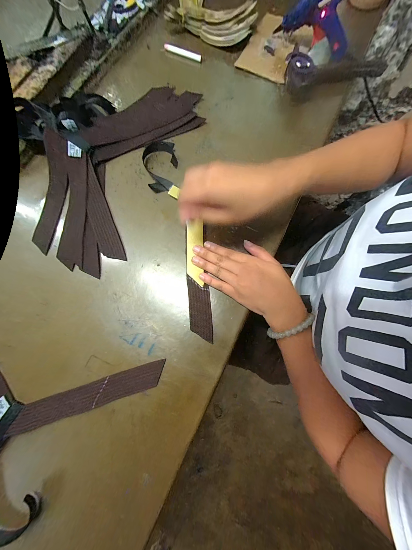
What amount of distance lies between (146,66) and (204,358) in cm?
59.6

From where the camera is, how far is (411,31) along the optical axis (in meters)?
0.340

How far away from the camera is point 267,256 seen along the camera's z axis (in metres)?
0.281

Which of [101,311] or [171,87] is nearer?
[101,311]

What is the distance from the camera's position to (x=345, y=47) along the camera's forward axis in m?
0.359

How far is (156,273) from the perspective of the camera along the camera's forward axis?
297mm

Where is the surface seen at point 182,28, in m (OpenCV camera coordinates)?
(-0.050, -0.521, 0.401)

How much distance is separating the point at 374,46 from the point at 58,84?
655 mm

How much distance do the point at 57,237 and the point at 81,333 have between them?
0.163 m

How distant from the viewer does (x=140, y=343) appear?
27.4cm

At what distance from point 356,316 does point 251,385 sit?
37.0 cm

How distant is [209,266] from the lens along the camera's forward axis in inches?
11.29

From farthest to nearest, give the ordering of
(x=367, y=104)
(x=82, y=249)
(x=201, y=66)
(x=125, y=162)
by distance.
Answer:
(x=367, y=104)
(x=201, y=66)
(x=125, y=162)
(x=82, y=249)

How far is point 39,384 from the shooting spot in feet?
0.853

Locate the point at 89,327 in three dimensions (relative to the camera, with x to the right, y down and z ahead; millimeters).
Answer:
(-170, 76, 276)

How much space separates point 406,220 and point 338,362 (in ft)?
0.468

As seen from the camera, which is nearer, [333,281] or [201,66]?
[333,281]

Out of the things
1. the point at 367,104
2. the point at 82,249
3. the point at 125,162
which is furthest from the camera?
the point at 367,104

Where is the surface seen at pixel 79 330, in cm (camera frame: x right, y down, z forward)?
(-18.4, 8.1, 27.5)

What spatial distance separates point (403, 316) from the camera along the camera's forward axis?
0.488 feet

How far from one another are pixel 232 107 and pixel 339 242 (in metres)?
0.343

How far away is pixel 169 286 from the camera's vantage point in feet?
0.961
